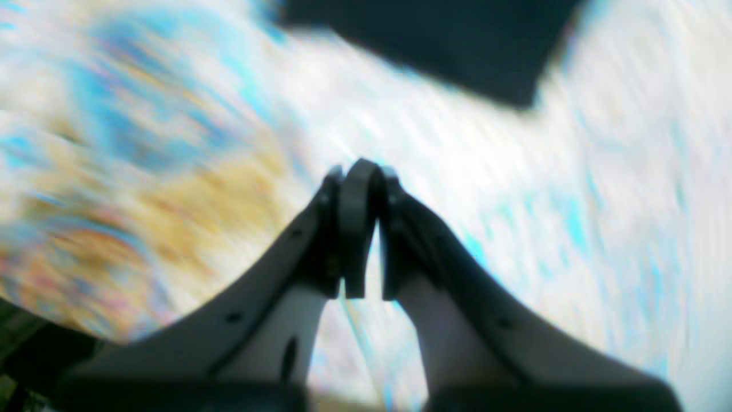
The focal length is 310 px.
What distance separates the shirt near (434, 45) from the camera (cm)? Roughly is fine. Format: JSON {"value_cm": 18}
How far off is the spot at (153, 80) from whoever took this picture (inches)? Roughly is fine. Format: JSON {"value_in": 6}
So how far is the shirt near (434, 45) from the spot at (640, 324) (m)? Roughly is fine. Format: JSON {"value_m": 0.27}
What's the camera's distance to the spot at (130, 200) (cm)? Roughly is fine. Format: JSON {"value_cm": 17}
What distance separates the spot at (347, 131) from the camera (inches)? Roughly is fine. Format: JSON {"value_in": 7}
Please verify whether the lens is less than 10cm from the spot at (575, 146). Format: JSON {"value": false}
